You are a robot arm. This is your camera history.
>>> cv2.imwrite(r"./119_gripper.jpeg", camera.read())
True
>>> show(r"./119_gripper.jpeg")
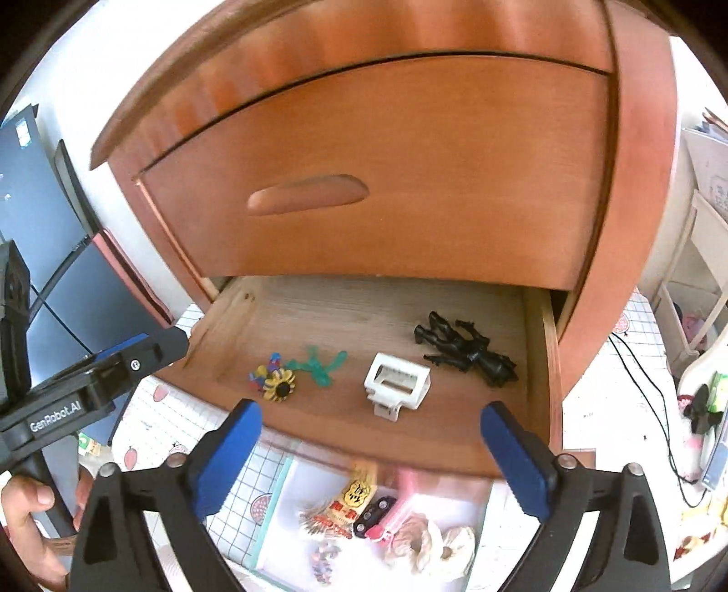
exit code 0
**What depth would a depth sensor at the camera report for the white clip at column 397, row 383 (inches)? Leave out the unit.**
9.4

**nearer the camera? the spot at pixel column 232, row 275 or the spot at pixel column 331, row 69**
spot at pixel column 331, row 69

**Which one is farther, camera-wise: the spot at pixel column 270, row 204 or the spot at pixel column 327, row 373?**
spot at pixel column 327, row 373

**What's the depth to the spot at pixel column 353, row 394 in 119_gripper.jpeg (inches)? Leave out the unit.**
10.3

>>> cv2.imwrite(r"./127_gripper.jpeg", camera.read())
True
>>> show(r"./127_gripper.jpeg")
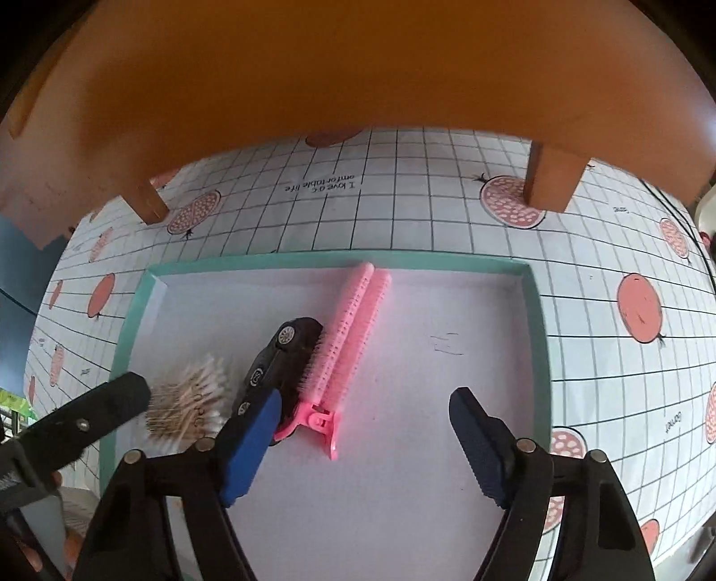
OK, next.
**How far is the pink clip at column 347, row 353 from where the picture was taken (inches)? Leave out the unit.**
5.8

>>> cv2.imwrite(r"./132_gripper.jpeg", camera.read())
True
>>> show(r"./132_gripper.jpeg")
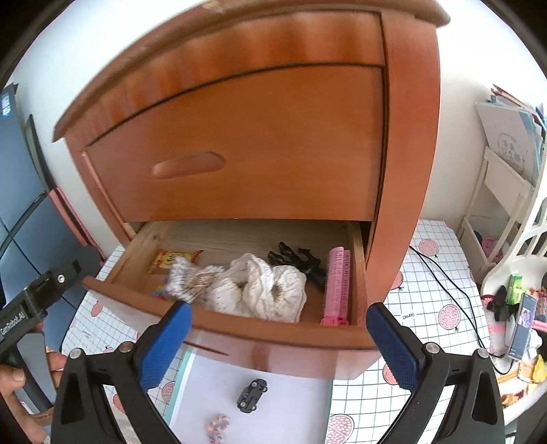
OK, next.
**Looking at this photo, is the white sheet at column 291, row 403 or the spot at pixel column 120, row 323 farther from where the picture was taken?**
spot at pixel column 120, row 323

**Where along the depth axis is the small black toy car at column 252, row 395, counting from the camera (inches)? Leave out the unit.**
11.3

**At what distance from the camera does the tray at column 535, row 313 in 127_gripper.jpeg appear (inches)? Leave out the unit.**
5.8

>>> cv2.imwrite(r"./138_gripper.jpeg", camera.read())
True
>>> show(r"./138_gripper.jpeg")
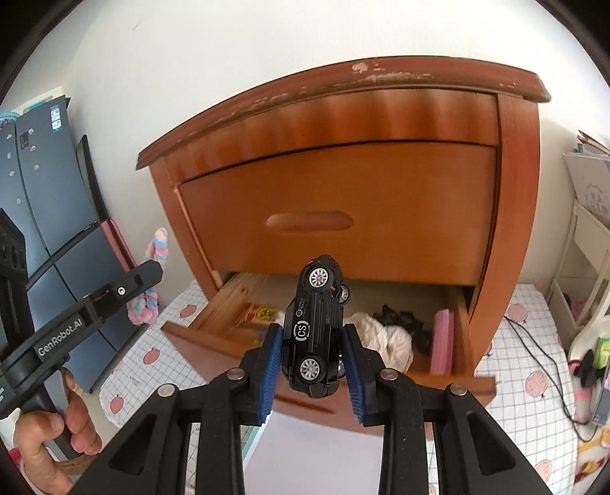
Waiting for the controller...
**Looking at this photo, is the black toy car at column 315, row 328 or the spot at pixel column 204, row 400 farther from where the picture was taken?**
black toy car at column 315, row 328

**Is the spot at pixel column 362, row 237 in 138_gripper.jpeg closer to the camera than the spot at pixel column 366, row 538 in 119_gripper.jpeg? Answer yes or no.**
Yes.

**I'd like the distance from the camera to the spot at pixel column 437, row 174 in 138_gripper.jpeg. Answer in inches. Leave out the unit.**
7.0

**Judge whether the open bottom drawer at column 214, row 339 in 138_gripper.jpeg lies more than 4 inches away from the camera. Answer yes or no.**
Yes.

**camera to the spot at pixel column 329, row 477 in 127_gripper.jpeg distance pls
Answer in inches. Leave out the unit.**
5.4

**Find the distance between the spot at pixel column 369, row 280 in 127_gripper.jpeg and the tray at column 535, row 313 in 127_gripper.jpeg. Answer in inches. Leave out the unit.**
4.3

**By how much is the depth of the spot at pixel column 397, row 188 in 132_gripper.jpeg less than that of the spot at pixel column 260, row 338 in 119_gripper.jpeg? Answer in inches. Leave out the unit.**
6.7

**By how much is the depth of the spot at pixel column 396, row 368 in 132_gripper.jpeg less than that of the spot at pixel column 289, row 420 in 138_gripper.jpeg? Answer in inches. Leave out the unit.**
12.2

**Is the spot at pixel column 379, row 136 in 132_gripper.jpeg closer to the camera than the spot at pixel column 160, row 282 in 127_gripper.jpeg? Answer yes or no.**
Yes.

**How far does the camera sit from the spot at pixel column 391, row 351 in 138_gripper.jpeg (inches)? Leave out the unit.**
9.4

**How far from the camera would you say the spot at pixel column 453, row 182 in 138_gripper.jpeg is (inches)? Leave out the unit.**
6.9

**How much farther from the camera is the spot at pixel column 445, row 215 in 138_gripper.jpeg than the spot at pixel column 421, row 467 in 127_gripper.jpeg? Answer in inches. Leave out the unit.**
2.4

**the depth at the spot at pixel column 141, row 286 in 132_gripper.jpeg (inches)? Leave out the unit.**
11.4

